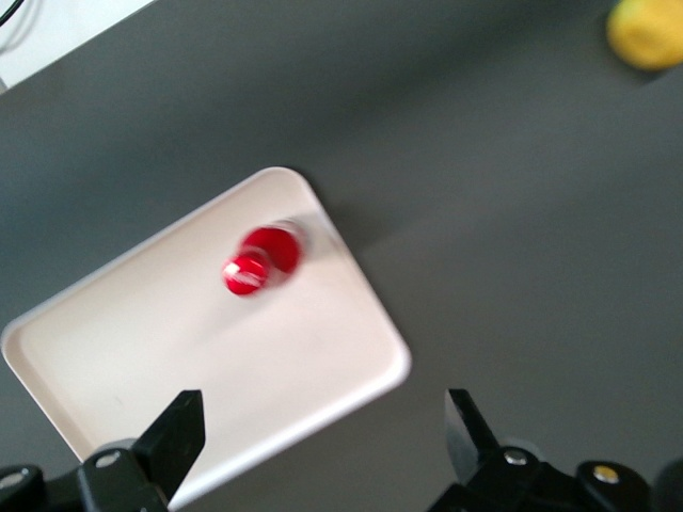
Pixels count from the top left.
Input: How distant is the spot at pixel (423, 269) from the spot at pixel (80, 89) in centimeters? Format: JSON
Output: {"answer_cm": 39.1}
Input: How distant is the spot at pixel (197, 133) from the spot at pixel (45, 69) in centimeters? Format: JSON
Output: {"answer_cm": 15.9}
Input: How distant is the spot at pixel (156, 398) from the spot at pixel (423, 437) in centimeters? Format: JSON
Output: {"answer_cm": 30.1}
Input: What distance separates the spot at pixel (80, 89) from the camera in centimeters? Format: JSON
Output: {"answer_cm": 40.4}
